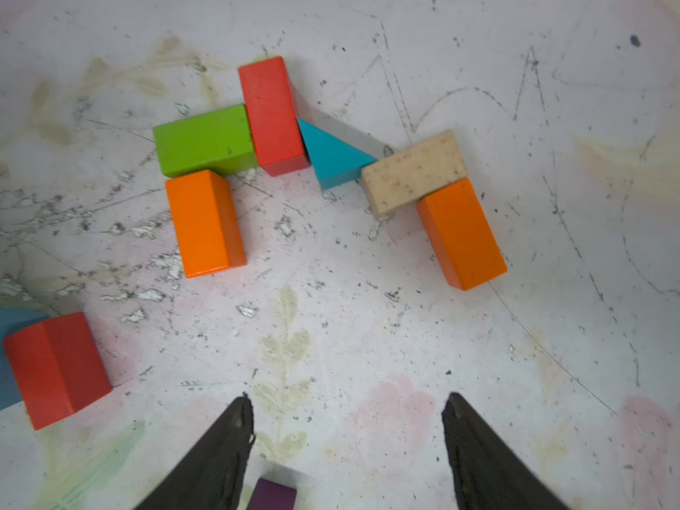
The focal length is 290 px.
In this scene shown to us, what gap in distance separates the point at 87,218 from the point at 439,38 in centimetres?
28.4

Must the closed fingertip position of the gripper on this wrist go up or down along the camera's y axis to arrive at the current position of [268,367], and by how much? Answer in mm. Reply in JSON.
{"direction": "down", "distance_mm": 27}

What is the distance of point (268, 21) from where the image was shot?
0.207 metres

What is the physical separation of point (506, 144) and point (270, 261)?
187mm

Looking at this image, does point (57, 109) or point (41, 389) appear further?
point (57, 109)

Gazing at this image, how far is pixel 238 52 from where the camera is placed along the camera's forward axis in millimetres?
208

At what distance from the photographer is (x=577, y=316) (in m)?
0.201

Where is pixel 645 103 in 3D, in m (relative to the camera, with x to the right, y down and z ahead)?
(0.216, -0.100, 0.197)

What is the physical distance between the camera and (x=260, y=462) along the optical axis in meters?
0.211

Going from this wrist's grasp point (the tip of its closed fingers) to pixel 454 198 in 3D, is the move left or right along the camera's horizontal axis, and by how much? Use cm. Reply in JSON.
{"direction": "right", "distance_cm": 6.8}

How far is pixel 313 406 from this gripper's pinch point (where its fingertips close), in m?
0.126

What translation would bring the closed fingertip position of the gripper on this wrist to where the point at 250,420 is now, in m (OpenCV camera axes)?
(-0.032, 0.003, 0.002)

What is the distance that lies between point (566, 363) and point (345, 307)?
0.527ft

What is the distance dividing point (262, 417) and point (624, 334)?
263mm

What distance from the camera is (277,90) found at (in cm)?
17.7

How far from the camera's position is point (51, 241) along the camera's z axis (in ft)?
0.707

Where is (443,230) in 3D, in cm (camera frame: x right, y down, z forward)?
(6.3, -1.4, 17.4)

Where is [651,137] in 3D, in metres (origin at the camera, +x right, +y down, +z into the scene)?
(0.220, -0.077, 0.197)

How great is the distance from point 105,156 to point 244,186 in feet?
0.348

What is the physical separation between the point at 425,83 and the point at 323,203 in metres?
0.108

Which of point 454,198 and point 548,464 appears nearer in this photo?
point 454,198

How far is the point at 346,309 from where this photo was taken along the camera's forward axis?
207 mm

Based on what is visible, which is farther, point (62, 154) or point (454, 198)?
point (62, 154)

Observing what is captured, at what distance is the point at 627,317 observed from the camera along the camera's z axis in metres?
0.199

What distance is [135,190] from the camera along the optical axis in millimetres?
212
